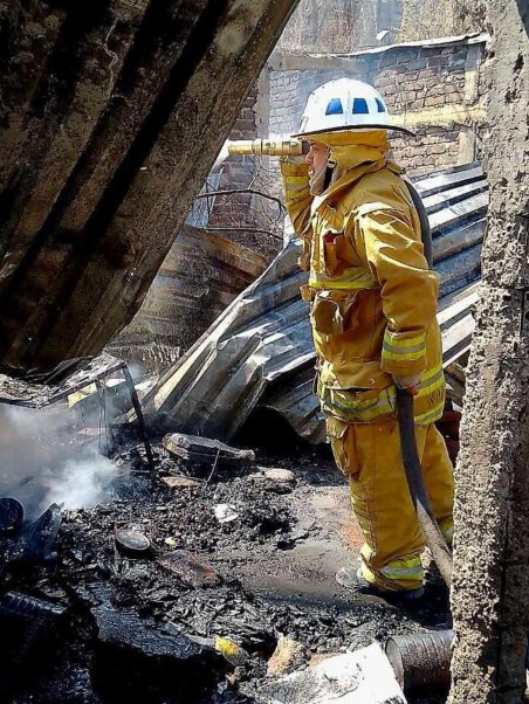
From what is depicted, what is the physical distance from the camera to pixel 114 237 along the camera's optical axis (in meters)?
2.67

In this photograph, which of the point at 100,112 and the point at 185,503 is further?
the point at 185,503

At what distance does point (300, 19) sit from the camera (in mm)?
29398

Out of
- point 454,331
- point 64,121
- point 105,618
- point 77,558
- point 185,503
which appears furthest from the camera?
point 454,331

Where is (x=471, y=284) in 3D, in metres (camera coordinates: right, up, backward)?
(2.07, 0.67, -7.18)

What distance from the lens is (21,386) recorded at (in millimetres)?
5378

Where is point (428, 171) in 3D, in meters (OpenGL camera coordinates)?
(2.40, 2.65, -10.53)

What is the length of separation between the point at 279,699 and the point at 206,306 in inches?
244

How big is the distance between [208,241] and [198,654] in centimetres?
634

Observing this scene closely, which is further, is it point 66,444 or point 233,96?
point 66,444

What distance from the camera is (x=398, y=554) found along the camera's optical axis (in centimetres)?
388

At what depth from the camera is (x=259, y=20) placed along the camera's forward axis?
2.23m

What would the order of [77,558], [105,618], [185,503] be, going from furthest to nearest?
[185,503]
[77,558]
[105,618]

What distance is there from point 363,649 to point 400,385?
1.26 meters

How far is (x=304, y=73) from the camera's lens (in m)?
15.5

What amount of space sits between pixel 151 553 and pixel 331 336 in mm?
1760

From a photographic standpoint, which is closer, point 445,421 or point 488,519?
point 488,519

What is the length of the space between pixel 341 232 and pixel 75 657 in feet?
7.99

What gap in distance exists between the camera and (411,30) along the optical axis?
82.1 feet

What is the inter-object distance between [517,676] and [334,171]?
2568 mm

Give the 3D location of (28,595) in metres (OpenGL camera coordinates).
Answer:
(-1.15, -1.19, -3.27)

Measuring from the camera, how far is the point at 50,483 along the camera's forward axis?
5088 millimetres

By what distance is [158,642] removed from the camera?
302cm
